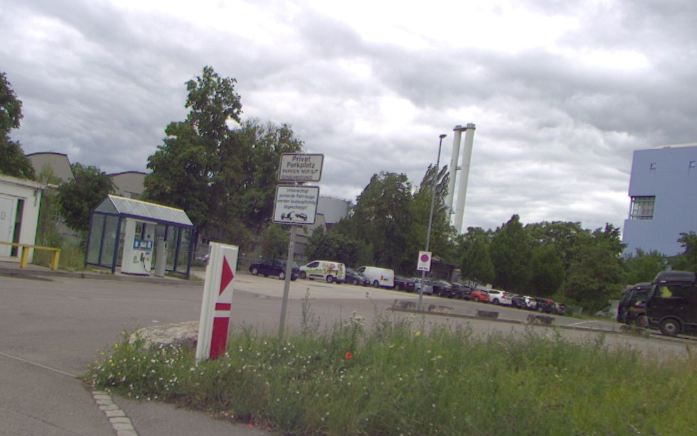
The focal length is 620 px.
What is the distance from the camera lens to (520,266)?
7960cm

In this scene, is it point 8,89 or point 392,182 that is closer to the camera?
point 8,89

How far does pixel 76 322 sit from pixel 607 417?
8.53 m

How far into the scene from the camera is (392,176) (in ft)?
240

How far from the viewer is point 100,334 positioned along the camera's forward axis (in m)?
9.49

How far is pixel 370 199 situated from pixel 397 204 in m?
3.02

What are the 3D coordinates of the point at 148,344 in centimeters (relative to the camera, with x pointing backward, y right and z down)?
(-657, -221, 133)

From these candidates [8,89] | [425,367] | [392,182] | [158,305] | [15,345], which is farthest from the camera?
[392,182]

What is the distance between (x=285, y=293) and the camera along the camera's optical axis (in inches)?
1259

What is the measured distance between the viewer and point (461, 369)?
578 cm

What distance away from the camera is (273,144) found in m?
71.0

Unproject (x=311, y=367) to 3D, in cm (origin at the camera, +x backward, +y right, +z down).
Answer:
(-600, -36, 142)

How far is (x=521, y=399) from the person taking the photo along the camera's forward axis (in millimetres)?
5153

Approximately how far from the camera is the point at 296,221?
7.22 meters

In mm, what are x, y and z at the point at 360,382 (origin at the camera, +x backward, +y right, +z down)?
(-5456, 104, 1412)

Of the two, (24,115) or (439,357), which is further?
(24,115)

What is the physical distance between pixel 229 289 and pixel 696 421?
182 inches

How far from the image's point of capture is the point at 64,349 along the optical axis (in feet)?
25.6

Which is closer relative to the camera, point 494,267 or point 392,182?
point 392,182

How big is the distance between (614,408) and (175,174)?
39497 mm

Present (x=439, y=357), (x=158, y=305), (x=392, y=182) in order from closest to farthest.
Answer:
(x=439, y=357), (x=158, y=305), (x=392, y=182)

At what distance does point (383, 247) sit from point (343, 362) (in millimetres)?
65868

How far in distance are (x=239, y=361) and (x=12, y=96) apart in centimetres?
3131
